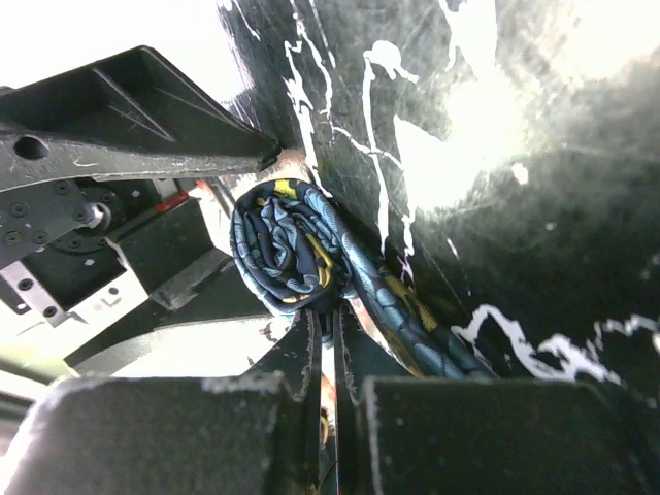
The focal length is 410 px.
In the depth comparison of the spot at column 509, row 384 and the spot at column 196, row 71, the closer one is the spot at column 509, row 384.
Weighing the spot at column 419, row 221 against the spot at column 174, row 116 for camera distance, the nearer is the spot at column 419, row 221.
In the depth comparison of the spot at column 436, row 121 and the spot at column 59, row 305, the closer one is the spot at column 436, row 121.
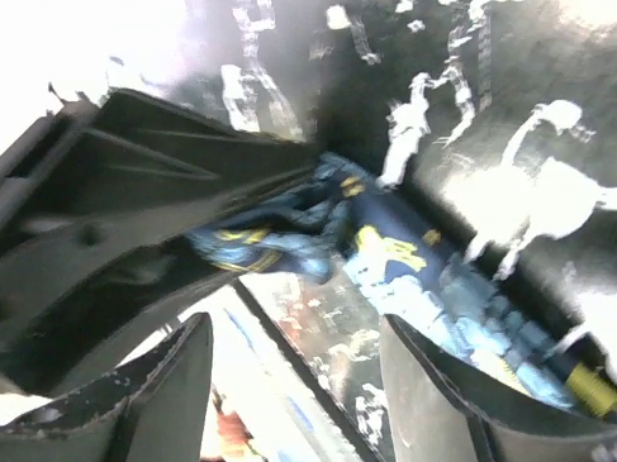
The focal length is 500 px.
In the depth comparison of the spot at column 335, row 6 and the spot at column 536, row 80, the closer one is the spot at column 536, row 80.
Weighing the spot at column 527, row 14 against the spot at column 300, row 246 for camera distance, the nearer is the spot at column 527, row 14.
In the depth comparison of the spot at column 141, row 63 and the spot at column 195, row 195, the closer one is the spot at column 195, row 195.
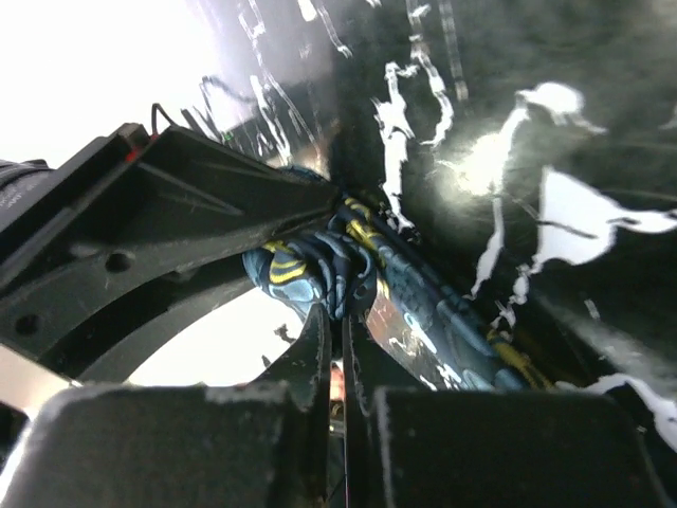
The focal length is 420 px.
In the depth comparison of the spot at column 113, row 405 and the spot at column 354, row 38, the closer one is the spot at column 113, row 405.
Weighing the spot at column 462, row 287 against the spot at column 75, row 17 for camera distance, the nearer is the spot at column 462, row 287.
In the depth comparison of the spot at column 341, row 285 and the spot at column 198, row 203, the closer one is the spot at column 341, row 285.
